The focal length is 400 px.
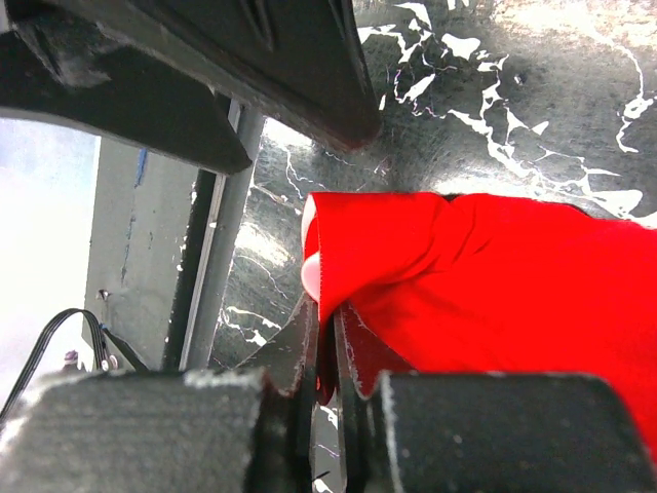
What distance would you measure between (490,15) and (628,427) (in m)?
0.145

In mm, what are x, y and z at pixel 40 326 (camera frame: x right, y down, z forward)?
(-317, 82, 432)

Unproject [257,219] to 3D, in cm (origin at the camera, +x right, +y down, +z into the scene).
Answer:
(-4.0, -1.7, 21.6)

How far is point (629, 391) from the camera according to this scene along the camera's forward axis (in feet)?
0.395

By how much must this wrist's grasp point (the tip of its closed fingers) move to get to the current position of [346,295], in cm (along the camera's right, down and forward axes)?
(0.6, -0.6, -2.9)

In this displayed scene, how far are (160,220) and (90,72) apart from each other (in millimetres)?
137

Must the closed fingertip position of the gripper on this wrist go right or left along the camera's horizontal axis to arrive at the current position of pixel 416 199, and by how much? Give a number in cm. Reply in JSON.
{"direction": "right", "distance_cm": 3.1}

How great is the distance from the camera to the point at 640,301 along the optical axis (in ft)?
0.389

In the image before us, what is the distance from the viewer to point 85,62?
0.141 meters

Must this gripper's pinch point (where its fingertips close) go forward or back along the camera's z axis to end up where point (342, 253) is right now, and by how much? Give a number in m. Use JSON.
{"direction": "back", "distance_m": 0.030}

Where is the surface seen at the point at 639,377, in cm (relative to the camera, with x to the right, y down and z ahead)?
(9.2, 3.8, 11.9)

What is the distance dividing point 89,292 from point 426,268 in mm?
305

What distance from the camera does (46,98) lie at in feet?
0.443

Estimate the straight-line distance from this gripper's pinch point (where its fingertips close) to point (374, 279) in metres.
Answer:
0.028

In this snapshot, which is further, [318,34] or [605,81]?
[605,81]

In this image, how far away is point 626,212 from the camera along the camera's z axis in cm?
12.0

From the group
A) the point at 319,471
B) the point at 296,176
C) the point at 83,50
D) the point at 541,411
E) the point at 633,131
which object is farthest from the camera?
the point at 296,176

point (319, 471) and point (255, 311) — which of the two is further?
point (255, 311)

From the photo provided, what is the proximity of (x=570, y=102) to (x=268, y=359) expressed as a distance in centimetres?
12.1

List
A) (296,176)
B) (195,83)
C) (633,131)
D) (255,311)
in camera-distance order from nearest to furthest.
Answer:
(633,131), (195,83), (296,176), (255,311)

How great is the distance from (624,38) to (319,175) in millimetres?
119

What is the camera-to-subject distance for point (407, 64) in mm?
157

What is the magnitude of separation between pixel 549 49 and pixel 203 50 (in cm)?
11.2

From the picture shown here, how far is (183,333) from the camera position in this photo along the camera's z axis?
28.9 cm

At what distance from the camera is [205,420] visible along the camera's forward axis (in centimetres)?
3.2

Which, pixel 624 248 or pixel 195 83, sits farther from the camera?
pixel 195 83

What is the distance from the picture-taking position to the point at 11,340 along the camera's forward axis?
0.494 metres
